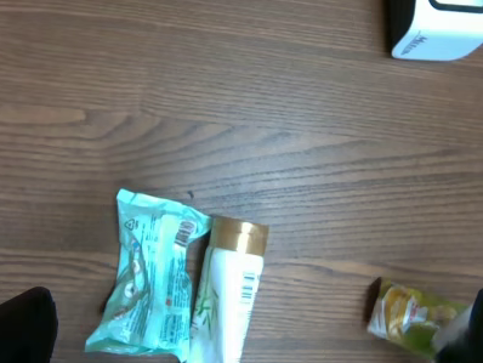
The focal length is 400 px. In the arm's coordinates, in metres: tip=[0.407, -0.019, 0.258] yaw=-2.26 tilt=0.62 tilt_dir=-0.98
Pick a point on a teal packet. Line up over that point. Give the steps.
Teal packet: at (142, 328)
Spot straight below the gripper: (194, 248)
Error right in the picture ≈ -0.025 m
Error up in the picture ≈ -0.001 m
Picture right, in the arm's axes = (cos(yaw), sin(yaw)) = (cos(-2.26), sin(-2.26)) = (-0.636, -0.772)
Picture up, in the arm's axes = (-sin(yaw), cos(yaw)) = (0.772, -0.636)
Move = error right × picture right + error up × picture up = -0.025 × (-0.636, -0.772) + (-0.001) × (0.772, -0.636) = (0.015, 0.020) m
Goal = tip + move = (0.407, -0.019) + (0.015, 0.020) = (0.422, 0.001) m
Distance to move = √(0.015² + 0.020²) = 0.025 m
Lined up before moving (within 0.02 m)? 0.025 ≥ 0.02, so no
